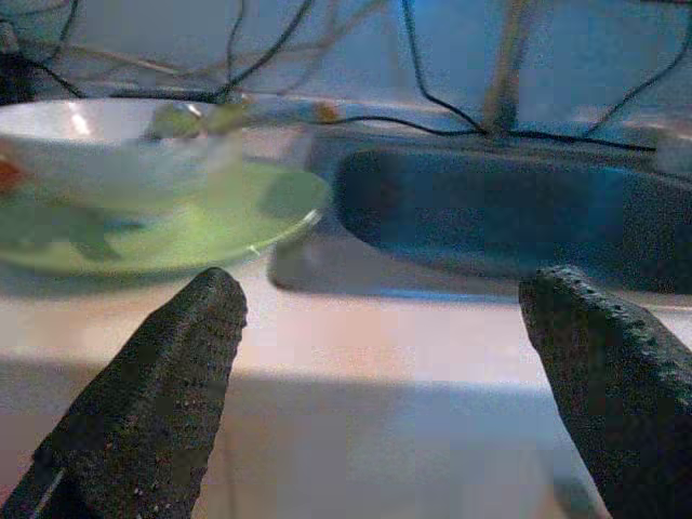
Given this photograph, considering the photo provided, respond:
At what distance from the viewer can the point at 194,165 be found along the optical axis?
25.7cm

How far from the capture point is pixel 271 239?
0.937 ft

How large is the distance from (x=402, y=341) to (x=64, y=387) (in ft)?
0.518

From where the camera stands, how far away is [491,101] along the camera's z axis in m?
0.619

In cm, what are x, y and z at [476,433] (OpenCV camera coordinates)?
(6.2, 8.5, 21.2)

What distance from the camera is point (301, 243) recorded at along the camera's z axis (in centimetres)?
29.8

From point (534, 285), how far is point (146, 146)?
213mm

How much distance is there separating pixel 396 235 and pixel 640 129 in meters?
0.417

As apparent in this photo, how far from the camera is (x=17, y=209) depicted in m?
0.283

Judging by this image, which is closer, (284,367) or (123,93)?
(284,367)

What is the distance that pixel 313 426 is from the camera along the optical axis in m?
0.210

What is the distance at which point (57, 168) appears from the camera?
0.233 metres

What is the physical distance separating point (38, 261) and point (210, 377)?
0.204 m

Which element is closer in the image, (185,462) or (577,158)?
(185,462)

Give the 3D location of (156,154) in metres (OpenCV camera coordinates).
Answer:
(-0.104, -0.056, 0.235)

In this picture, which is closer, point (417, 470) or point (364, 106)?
point (417, 470)

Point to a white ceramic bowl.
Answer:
(103, 146)

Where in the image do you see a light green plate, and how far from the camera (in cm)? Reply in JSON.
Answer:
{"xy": [185, 231], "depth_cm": 28.7}

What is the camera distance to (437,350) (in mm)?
216
